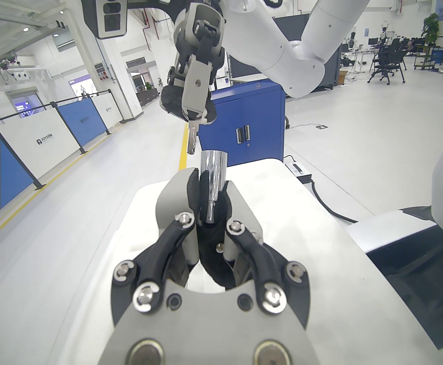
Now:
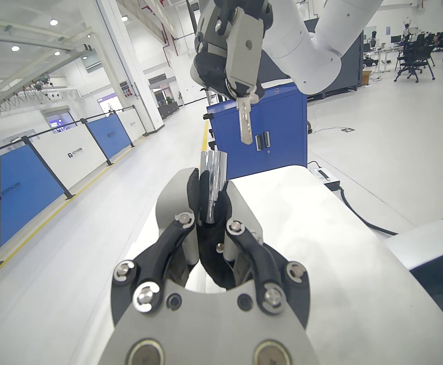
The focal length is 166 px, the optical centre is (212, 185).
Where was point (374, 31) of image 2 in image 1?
[353, 32]
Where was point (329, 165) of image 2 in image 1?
[303, 159]
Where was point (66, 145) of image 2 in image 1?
[35, 131]
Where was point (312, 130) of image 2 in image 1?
[289, 125]
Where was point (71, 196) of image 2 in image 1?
[41, 186]
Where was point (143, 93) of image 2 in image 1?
[120, 77]
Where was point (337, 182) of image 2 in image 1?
[309, 175]
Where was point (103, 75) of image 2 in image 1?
[76, 54]
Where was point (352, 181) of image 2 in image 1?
[322, 174]
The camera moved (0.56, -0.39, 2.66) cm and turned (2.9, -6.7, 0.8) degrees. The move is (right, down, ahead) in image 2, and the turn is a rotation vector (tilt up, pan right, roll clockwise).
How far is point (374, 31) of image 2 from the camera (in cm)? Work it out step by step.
Same point in image 1: (353, 32)
Lens distortion: too large to triangulate
Estimated depth ≈ 427.0 cm
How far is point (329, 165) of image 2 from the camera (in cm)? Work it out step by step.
Same point in image 1: (303, 159)
Lens distortion: small
Without the rotation = (303, 159) rotated by (-2.9, 6.7, -0.8) degrees = (329, 164)
Shift in y = 164 − 165 = -1 px, too small to triangulate
Estimated depth ≈ 165.1 cm
